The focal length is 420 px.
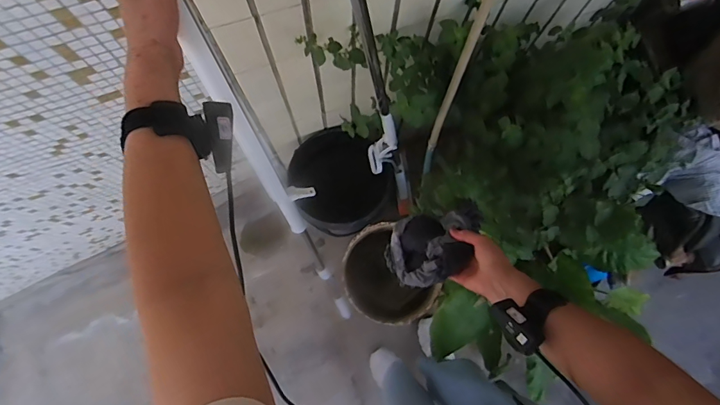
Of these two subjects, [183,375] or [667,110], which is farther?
[667,110]

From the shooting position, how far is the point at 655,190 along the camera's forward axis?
88.9 centimetres

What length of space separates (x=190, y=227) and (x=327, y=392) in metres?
1.251

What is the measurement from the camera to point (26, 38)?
61.0 centimetres

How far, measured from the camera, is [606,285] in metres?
1.283

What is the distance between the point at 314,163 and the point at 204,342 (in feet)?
3.222

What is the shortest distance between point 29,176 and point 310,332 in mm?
930

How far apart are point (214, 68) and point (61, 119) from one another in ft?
1.541

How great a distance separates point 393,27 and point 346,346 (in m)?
1.016

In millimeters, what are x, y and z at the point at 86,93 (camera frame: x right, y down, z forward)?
(-494, -198, 761)

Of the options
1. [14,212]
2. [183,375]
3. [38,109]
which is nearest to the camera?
[183,375]

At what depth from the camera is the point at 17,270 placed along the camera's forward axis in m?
1.609

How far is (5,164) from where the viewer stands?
2.966ft

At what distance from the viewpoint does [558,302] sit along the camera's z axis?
541mm

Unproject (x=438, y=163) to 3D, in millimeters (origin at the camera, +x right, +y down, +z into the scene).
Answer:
(192, -95, 1029)

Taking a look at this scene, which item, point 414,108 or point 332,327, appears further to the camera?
point 332,327

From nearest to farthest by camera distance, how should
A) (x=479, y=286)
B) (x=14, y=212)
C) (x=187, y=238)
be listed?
1. (x=187, y=238)
2. (x=479, y=286)
3. (x=14, y=212)

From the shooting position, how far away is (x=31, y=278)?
177.1 cm

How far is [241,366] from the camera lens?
0.320 m

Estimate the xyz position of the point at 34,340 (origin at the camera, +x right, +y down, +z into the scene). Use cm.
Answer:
(-150.0, 63.8, 194.3)

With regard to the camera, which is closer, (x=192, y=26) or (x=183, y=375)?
(x=183, y=375)

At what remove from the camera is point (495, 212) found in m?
1.019

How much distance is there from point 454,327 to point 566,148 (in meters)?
0.528
